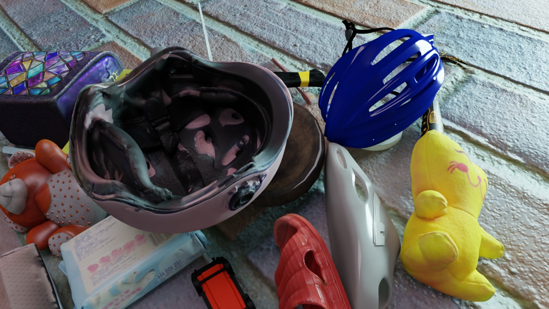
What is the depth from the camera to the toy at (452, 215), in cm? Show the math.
Opposite edges: (458, 144), (442, 292)
Physical span across the view ≈ 18.6 cm
Span in the image = √((458 − 442)² + (292 − 144)²) = 149 px
Focal length ≈ 390 px
Distance = focal length × physical span / span in the image = 390 × 18.6 / 149 = 48.7 cm
